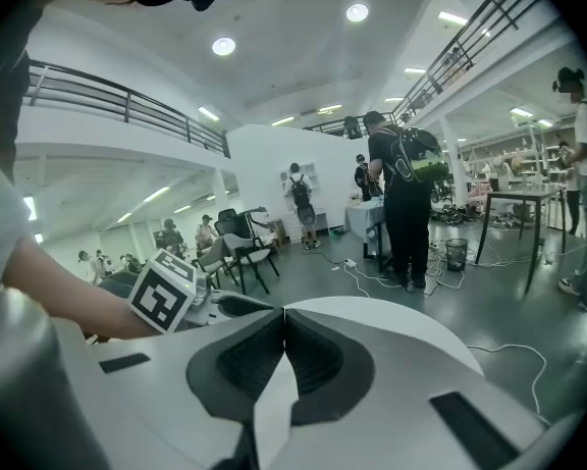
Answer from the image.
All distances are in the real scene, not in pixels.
distance from the spot at pixel 382,213 to the spot at pixel 416,309 is roughly 0.9m
distance from the spot at pixel 234,121 to the spot at pixel 377,105 is roughly 8.0m
distance from the spot at pixel 203,102 to the spot at pixel 224,225 is roughly 5.8m
The spot at pixel 203,102 is at a depth of 4.3m.
In this image, the depth of the spot at pixel 234,121 is roughly 6.2m.
Comparing how far the spot at pixel 377,105 and the spot at pixel 382,213 are from the camera, the farther is the spot at pixel 377,105.
The estimated depth of the spot at pixel 416,309 from the camera is 1.1m.
Measured from the camera, the spot at pixel 224,225 is 2.7m away.
